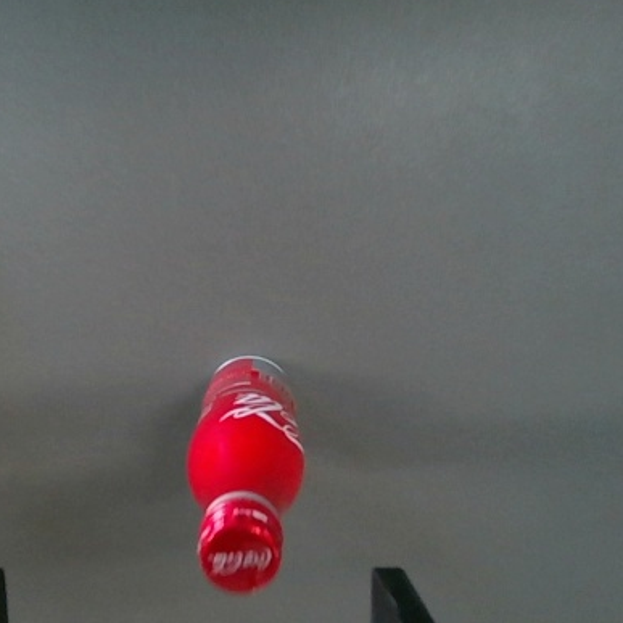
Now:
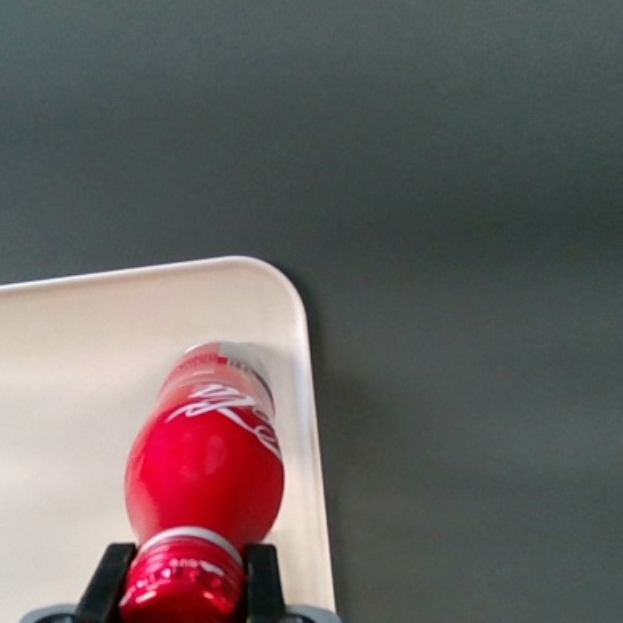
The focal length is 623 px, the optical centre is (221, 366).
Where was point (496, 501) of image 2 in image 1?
[31, 190]
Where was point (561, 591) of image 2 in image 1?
[99, 269]
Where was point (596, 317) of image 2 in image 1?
[93, 2]
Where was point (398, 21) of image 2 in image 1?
out of view
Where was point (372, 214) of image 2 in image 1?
out of view
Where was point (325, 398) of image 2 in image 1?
out of view
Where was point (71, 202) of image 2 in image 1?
out of view
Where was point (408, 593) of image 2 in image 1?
out of view
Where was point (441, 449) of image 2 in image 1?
out of view
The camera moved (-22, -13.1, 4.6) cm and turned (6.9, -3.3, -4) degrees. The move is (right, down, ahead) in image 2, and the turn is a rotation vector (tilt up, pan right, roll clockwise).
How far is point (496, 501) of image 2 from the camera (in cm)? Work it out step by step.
In image 1: (31, 190)
Lens distortion: small
With the camera's turn undone = (31, 190) rotated by (-6.9, 3.3, 4) degrees = (84, 260)
Shift in x = 84 - 496 = -412 px
Pixels from centre = 84 - 221 = -137 px
Depth = (focal length * move right - pixels from centre * move ahead) / shift = (623 * (-22) - (-137) * 4.6) / (-412) = (-13706 - (-630.2)) / (-412) = -13075.8 / (-412) = 31.7 cm
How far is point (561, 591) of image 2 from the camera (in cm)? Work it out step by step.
In image 1: (99, 269)
Lens distortion: small
With the camera's turn undone = (99, 269) rotated by (-6.9, 3.3, 4) degrees = (141, 338)
Shift in x = 141 - 561 = -420 px
Pixels from centre = 141 - 221 = -80 px
Depth = (focal length * move right - pixels from centre * move ahead) / shift = (623 * (-22) - (-80) * 4.6) / (-420) = (-13706 - (-368)) / (-420) = -13338 / (-420) = 31.8 cm
